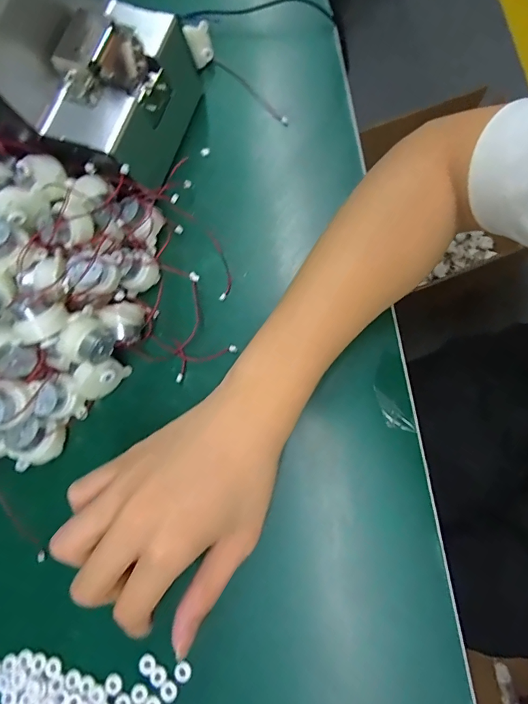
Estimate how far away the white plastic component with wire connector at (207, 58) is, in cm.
39.4
